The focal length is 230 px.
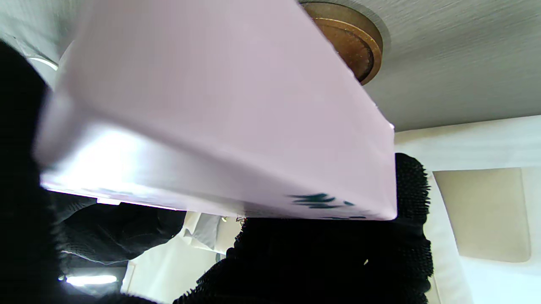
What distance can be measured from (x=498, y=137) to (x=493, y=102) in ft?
0.197

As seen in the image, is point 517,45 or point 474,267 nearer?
point 517,45

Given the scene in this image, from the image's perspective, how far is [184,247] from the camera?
0.766 metres

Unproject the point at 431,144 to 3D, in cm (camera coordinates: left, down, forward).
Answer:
(-26.5, -2.6, 36.5)

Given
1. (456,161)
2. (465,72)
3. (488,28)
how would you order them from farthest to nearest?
(456,161) > (465,72) > (488,28)

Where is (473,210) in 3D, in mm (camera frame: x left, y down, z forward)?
(-272, 65, 298)

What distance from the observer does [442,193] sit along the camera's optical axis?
0.328 metres

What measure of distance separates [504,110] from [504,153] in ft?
0.181

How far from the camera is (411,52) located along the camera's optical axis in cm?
22.4

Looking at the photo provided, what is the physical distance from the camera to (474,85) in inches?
10.01

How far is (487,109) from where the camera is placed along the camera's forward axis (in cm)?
29.9

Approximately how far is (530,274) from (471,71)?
236 millimetres

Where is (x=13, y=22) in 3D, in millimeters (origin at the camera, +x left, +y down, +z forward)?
(321, -178, 287)

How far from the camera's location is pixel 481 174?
0.305m

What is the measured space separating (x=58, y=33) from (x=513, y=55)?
50.1 cm

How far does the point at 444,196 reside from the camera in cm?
32.6

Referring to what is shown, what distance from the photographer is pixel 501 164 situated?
0.970 feet

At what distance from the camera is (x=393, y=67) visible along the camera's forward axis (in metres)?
0.252

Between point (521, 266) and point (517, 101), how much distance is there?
19.1 cm

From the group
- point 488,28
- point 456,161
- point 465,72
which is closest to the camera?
point 488,28

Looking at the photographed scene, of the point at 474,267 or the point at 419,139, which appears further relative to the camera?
the point at 419,139

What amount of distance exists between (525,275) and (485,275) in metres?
0.037

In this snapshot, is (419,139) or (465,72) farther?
(419,139)
